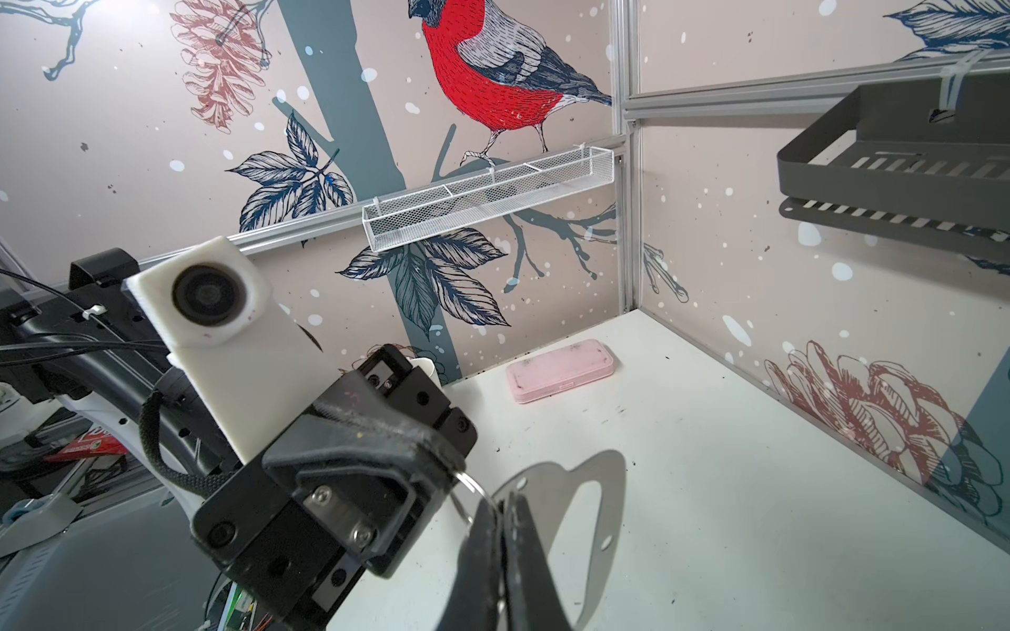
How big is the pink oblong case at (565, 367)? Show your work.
Actual size ≈ 20.6 cm
Edges: (508, 386), (609, 354)
Size in pixels = √((609 − 508)² + (386 − 354)²) = 106 px
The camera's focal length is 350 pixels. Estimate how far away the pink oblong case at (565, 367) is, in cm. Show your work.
Distance = focal length × actual size / size in pixels = 350 × 20.6 / 106 = 68.0 cm
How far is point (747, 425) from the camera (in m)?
0.541
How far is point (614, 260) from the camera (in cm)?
86.2
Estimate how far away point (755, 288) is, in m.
0.595
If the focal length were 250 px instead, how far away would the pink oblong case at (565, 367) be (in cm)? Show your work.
Distance = focal length × actual size / size in pixels = 250 × 20.6 / 106 = 48.6 cm
